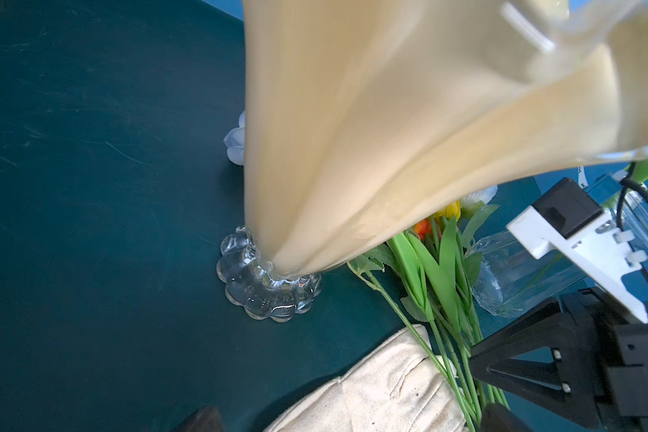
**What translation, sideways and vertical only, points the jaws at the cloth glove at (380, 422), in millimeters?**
22mm right and 130mm down

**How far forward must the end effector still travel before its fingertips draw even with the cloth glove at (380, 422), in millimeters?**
78mm

